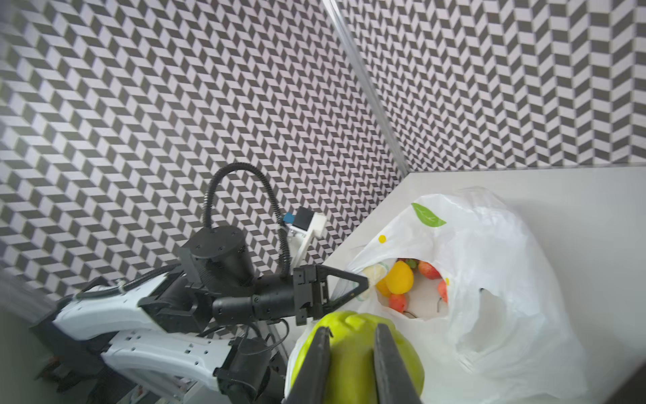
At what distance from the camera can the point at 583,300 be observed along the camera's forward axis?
293 mm

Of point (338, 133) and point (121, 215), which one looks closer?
point (121, 215)

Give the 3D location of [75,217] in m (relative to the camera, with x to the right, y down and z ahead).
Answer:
(-0.558, 0.037, 0.492)

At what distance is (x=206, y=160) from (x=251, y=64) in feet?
0.898

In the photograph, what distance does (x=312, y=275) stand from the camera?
0.291 metres

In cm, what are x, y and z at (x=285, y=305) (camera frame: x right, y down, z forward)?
(-5.8, 12.5, 28.3)

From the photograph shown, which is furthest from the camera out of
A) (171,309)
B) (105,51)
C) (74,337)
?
(105,51)

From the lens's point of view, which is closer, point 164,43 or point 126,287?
point 126,287

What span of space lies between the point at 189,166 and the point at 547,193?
0.815 meters

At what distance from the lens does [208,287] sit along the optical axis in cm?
26.6

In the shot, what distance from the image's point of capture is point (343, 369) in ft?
0.251

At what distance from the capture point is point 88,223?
0.504 metres

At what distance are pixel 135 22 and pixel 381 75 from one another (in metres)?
0.630

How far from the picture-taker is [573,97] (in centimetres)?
43.2

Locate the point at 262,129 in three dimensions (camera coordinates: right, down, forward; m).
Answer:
(-0.199, -0.190, 0.660)

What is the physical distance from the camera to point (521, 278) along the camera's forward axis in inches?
9.39

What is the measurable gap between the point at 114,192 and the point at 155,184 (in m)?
0.078

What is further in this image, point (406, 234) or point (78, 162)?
point (78, 162)

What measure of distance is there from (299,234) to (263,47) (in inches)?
22.03

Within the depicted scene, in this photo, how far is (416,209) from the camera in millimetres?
343

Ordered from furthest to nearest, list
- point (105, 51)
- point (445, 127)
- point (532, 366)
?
point (445, 127), point (105, 51), point (532, 366)

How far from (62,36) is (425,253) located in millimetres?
764

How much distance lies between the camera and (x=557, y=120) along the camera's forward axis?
1.536ft
